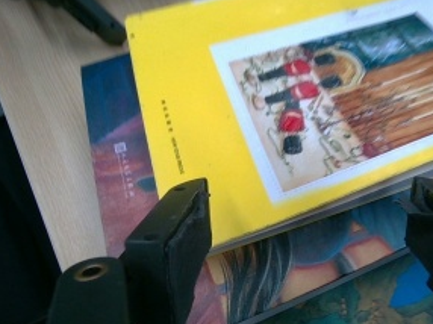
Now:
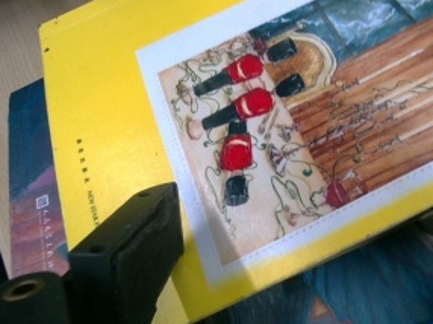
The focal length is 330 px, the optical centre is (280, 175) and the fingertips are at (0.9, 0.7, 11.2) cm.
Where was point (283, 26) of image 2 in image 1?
[325, 44]
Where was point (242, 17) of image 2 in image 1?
[294, 34]
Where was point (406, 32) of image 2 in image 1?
[413, 58]
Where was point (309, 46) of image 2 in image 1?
[345, 59]
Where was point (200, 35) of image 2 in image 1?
[261, 41]
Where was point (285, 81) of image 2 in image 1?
[327, 78]
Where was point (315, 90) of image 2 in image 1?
[350, 86]
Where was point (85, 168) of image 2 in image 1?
[169, 121]
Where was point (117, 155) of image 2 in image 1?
[195, 114]
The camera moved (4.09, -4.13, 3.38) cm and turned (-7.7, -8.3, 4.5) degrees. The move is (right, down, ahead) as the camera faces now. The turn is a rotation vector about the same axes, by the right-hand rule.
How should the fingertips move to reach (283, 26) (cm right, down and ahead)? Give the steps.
Match in image 1: (325, 44)
Lens distortion: small
Corrected for the turn = (325, 44) rotated by (7.7, 8.3, -4.5) degrees = (366, -21)
Parallax in x = 366 − 283 = 83 px
Pixels from centre = 366 − 280 = 86 px
Depth = (focal length × move right − pixels from centre × move ahead) / parallax = (330 × 4.09 − 86 × 3.38) / 83 = (1349.7 − 290.68) / 83 = 1059.02 / 83 = 12.8 cm
Right of the camera = (x − centre x) × depth / focal length = (283 − 280) × 12.8 / 330 = 0.1 cm
Down from the camera = (y − centre y) × depth / focal length = (26 − 175) × 12.8 / 330 = -5.8 cm
Offset = (right, down, depth) − fingertips = (0.1, -5.8, 12.8) − (0.9, 0.7, 11.2) = (-0.8, -6.5, 1.6) cm
Is that point where the fingertips would close? no
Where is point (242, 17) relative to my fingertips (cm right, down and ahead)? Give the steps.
Match in image 1: (294, 34)
Lens distortion: small
Corrected for the turn = (294, 34) rotated by (7.7, 8.3, -4.5) degrees = (331, -27)
Parallax in x = 331 − 242 = 89 px
Pixels from centre = 331 − 280 = 51 px
Depth = (focal length × move right − pixels from centre × move ahead) / parallax = (330 × 4.09 − 51 × 3.38) / 89 = (1349.7 − 172.38) / 89 = 1177.32 / 89 = 13.2 cm
Right of the camera = (x − centre x) × depth / focal length = (242 − 280) × 13.2 / 330 = -1.5 cm
Down from the camera = (y − centre y) × depth / focal length = (17 − 175) × 13.2 / 330 = -6.3 cm
Offset = (right, down, depth) − fingertips = (-1.5, -6.3, 13.2) − (0.9, 0.7, 11.2) = (-2.4, -7.0, 2.0) cm
Is that point where the fingertips would close? no
